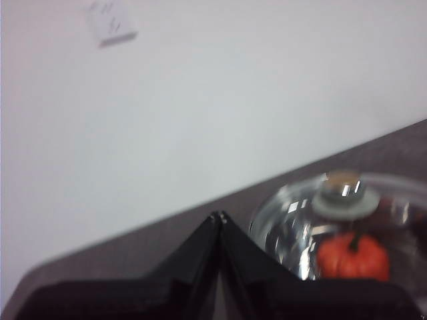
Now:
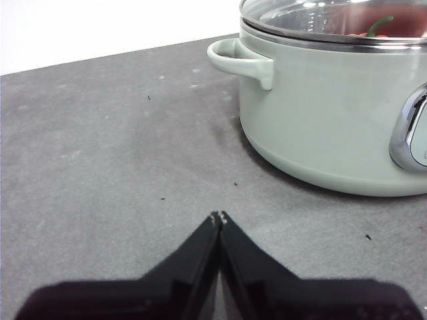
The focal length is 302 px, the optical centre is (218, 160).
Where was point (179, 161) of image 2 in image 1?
out of view
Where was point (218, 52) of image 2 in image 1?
hidden
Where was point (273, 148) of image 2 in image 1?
out of view
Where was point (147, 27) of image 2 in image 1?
[164, 201]
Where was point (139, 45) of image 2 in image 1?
[158, 216]
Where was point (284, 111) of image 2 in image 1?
out of view
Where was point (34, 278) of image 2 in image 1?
out of view
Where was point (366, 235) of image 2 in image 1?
out of view
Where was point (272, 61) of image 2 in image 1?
hidden
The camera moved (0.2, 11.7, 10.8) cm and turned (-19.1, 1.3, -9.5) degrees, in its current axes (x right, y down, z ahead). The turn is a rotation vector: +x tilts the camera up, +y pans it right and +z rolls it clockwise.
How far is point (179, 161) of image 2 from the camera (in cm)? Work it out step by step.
In image 1: out of view, so can't triangulate
Depth by eye ≈ 34.4 cm
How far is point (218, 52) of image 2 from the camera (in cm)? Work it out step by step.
In image 1: hidden, so can't triangulate
Depth by eye ≈ 27.4 cm
